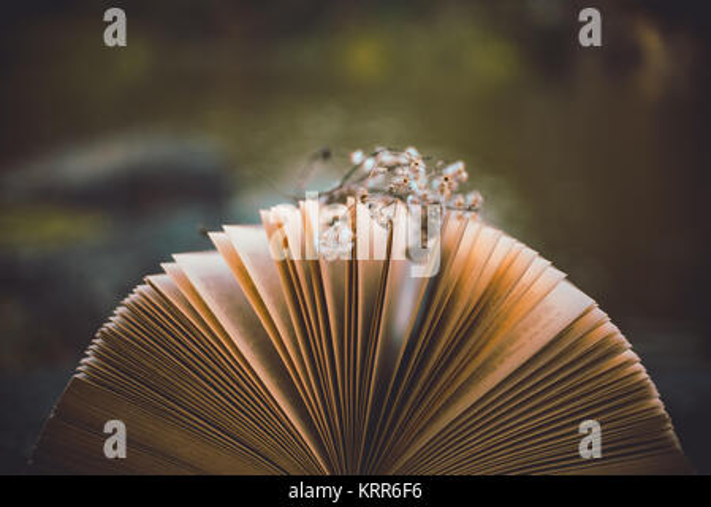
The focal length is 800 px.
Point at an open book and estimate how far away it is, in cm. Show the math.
Position in the image: (360, 363)
Opposite edges: (84, 363), (645, 373)
Size in the image = sqrt((645 - 84)**2 + (373 - 363)**2) = 561 px
True size ~ 18.8 cm
Distance = focal length * true size / size in the image = 800 * 18.8 / 561 = 26.8 cm
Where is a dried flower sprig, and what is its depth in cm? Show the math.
Position in the image: (395, 187)
Opposite edges: (323, 202), (466, 171)
Size in the image = sqrt((466 - 323)**2 + (202 - 171)**2) = 146 px
True size ~ 5.9 cm
Distance = focal length * true size / size in the image = 800 * 5.9 / 146 = 32.3 cm
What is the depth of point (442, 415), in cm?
26.2
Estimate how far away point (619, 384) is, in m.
0.266
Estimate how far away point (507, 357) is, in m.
0.265
